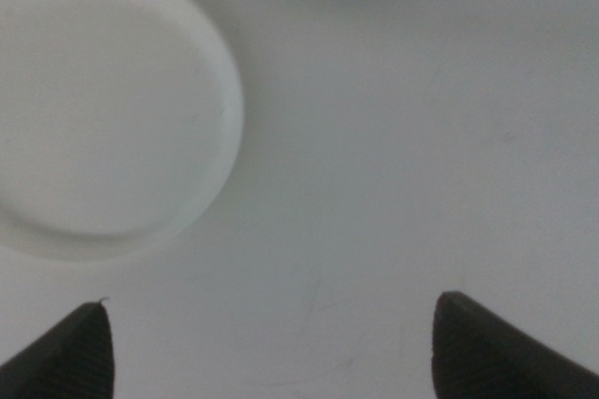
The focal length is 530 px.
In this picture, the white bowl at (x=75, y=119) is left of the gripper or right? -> left
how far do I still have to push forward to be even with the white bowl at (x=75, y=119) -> 8.6 in
